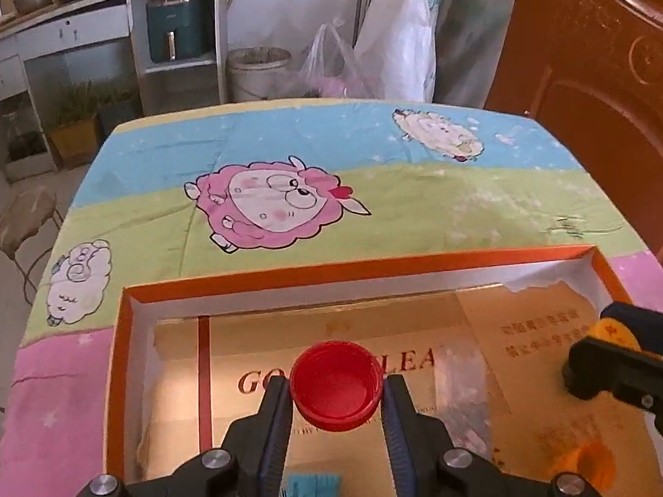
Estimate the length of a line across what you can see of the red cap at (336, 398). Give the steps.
True size: about 3.0 cm
Endpoints: (336, 341), (336, 431)
Apparent size = 431 - 341 = 90 px
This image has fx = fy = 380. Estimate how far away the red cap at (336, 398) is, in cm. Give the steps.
Distance = focal length * true size / apparent size = 380 * 3.0 / 90 = 12.7 cm
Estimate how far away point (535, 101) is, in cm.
69.1
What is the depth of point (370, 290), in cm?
20.8
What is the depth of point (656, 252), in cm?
46.9
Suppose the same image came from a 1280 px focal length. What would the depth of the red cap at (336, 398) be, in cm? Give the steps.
Distance = focal length * true size / apparent size = 1280 * 3.0 / 90 = 42.7 cm
